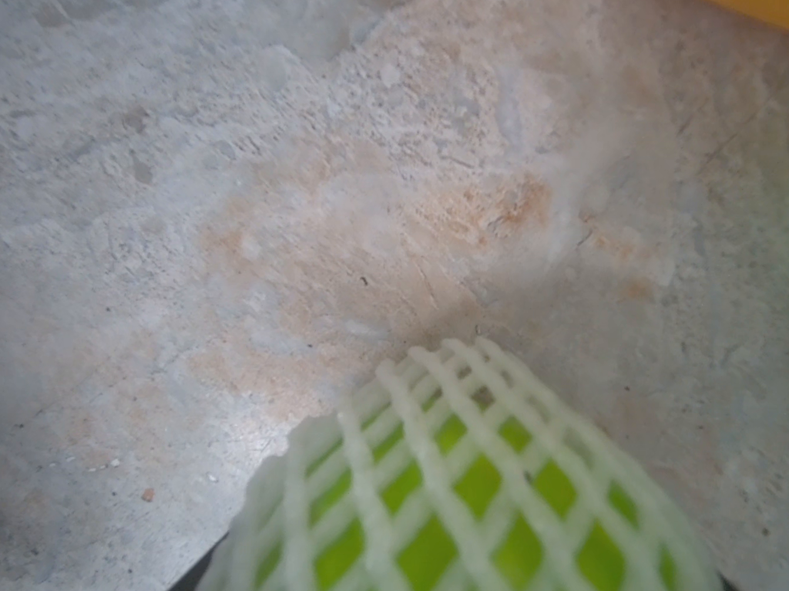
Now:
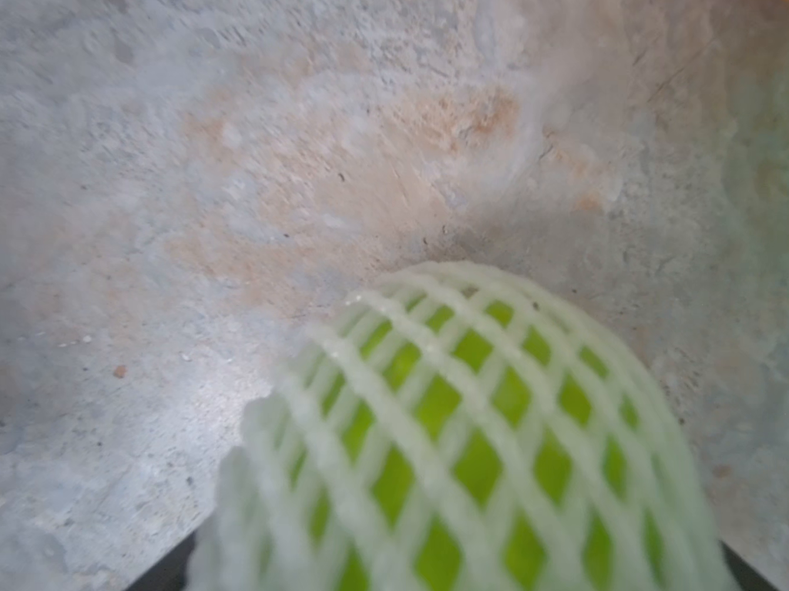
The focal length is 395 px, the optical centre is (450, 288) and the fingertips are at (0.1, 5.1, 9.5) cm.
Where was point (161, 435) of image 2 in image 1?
[191, 560]
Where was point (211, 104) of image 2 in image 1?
[229, 217]
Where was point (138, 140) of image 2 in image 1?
[159, 258]
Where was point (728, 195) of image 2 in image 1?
out of view
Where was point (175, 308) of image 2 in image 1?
[201, 427]
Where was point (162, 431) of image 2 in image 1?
[191, 556]
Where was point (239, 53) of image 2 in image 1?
[255, 162]
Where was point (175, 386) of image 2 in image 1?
[203, 508]
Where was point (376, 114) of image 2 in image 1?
[398, 212]
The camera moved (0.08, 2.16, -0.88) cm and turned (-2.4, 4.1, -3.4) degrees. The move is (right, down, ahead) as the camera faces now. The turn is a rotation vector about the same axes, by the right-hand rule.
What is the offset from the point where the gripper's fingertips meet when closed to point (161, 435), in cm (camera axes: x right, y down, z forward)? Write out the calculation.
In image 1: (191, 560)
Lens distortion: small
Corrected for the turn = (191, 560) rotated by (2.4, -4.1, 3.4) degrees = (141, 533)
Disparity in y = 533 - 435 = 98 px
Pixels from centre = 533 - 288 = 245 px
Depth = (focal length · move down - pixels from centre · move ahead) / disparity = (395 · 2.16 - 245 · (-0.88)) / 98 = (853.2 - (-215.6)) / 98 = 1068.8 / 98 = 10.9 cm
Right of the camera ≈ -7.9 cm
Down from the camera ≈ 3.8 cm
Offset = (right, down, depth) - fingertips = (-7.9, 3.8, 10.9) - (0.1, 5.1, 9.5) = (-8.0, -1.3, 1.4) cm
Between the fingers? no
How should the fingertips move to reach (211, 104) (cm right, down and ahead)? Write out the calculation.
In image 1: (229, 217)
Lens distortion: small, but non-square pixels can throw off triangulation
Estimated depth ≈ 10.9 cm
Right of the camera ≈ -6.6 cm
Down from the camera ≈ -4.7 cm
Offset = (right, down, depth) - fingertips = (-6.6, -4.7, 10.9) - (0.1, 5.1, 9.5) = (-6.7, -9.8, 1.4) cm
Between the fingers? no
